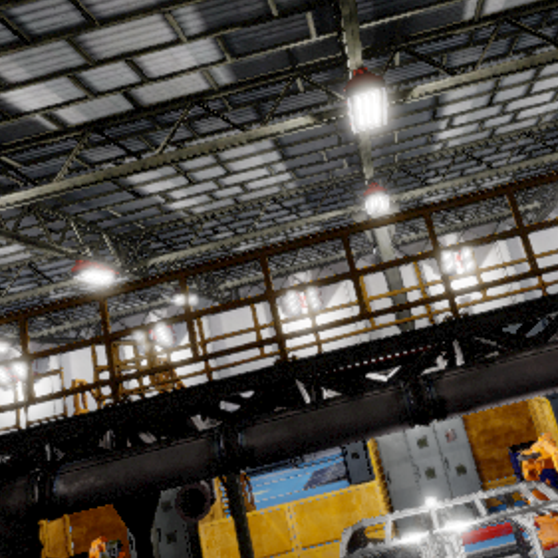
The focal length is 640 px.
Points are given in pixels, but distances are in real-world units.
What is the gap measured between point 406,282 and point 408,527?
726 inches

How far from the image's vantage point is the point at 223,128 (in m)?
13.0

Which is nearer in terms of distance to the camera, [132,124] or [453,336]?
[453,336]

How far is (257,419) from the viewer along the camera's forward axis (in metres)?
7.00

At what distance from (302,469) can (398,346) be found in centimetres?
2427

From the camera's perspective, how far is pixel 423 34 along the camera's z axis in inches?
415

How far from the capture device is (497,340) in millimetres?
7077

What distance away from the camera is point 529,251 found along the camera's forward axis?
708 centimetres

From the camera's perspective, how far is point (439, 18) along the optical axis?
1022 centimetres

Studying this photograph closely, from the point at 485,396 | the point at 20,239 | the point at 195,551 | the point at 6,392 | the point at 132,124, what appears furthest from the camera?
the point at 6,392

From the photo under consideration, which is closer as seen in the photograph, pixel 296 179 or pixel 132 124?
pixel 132 124

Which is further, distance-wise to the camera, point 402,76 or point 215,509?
point 215,509

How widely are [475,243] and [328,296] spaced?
2611 centimetres

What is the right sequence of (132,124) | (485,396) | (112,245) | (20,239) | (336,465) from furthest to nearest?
(336,465)
(112,245)
(20,239)
(132,124)
(485,396)

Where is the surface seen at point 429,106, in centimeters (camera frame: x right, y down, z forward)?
(356, -408, 1424)

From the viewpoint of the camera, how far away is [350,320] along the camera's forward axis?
24.1 feet

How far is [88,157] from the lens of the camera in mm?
13122

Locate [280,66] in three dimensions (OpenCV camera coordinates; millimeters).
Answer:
(48, -3780, 10810)

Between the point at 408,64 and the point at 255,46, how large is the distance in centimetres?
333

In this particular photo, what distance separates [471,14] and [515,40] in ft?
5.71

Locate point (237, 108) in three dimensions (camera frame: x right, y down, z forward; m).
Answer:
(-0.79, -3.34, 12.02)

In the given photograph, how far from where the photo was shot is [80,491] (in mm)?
7130

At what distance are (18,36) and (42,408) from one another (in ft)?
97.8
